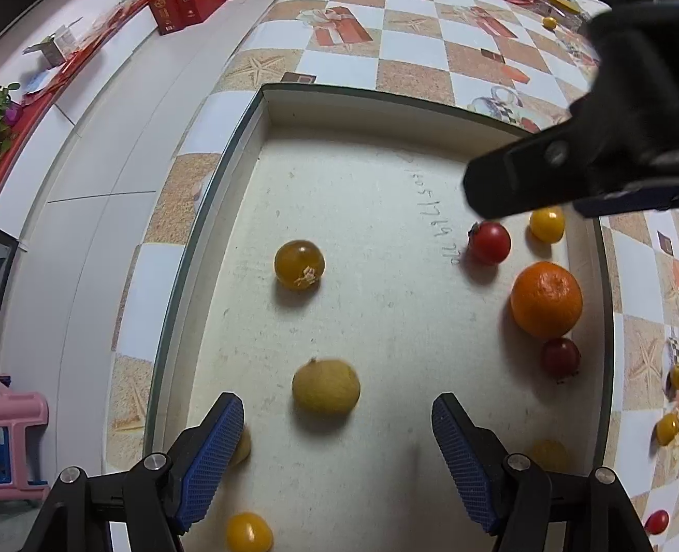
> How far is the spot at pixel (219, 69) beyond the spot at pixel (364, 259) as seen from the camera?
915 mm
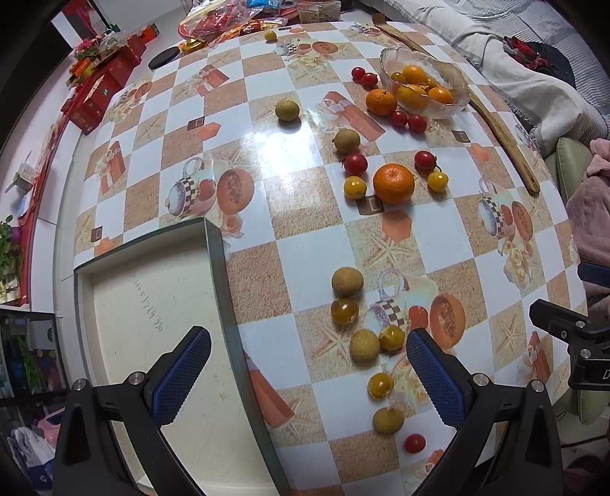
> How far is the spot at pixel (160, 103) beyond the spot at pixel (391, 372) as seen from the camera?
85 mm
